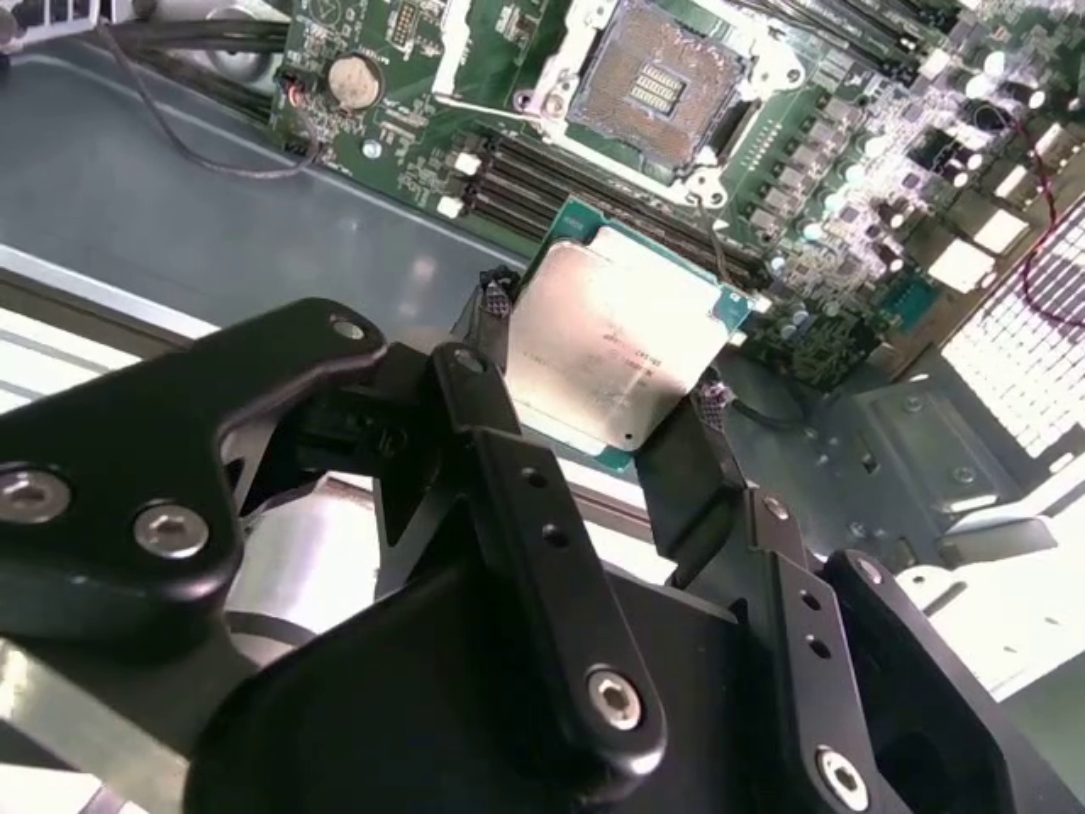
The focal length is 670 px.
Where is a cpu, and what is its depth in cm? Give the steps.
Pixel: (619, 324)
Edges: (558, 436), (662, 246)
Size in the image = √((662 − 558)² + (436 − 246)²) = 217 px
Real size ≈ 4.8 cm
Distance = focal length × real size ÷ size in the image = 670 × 4.8 ÷ 217 = 14.8 cm
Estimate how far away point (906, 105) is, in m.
0.27
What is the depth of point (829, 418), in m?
0.31
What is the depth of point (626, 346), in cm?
14.7
